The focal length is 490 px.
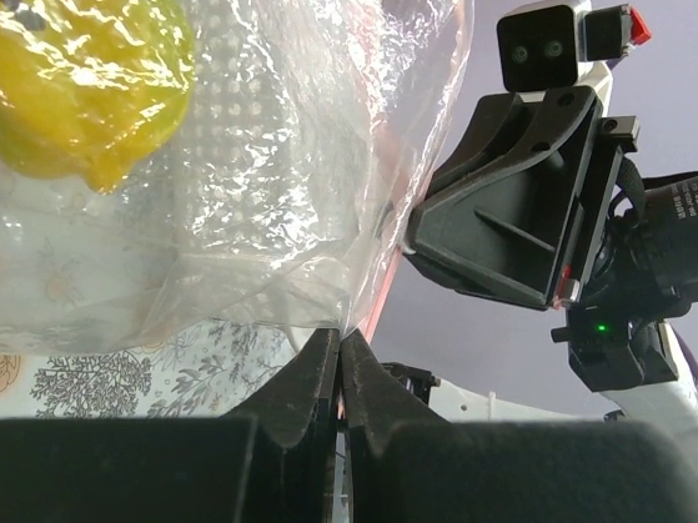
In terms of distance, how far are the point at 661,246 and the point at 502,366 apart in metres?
0.564

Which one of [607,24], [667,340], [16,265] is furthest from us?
[667,340]

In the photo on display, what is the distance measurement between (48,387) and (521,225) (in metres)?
0.225

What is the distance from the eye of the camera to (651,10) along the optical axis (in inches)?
26.11

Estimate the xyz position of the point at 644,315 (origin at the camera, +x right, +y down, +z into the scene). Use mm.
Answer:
(177, 32, 292)

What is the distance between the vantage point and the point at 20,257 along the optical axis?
20.2 centimetres

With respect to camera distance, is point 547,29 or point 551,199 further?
point 547,29

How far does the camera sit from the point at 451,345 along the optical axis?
0.805 meters

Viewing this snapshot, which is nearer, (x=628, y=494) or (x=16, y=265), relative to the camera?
(x=628, y=494)

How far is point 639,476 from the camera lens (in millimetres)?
31

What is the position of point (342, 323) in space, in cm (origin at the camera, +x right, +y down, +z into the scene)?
(-0.2, 1.7, 13.2)

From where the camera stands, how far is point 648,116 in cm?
68.4

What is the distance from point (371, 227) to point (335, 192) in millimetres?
18

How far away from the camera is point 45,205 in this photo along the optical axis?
0.213 metres

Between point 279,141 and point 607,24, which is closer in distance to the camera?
point 279,141

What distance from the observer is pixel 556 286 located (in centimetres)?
20.9

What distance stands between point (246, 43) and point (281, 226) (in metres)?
0.057

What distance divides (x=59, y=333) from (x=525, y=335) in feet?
2.267

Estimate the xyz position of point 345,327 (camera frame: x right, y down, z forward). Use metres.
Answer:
(-0.001, 0.018, 0.132)

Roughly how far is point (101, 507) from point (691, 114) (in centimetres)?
83.2

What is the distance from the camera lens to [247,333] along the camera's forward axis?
422 mm

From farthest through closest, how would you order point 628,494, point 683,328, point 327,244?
point 683,328
point 327,244
point 628,494

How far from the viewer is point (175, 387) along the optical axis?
0.317 meters
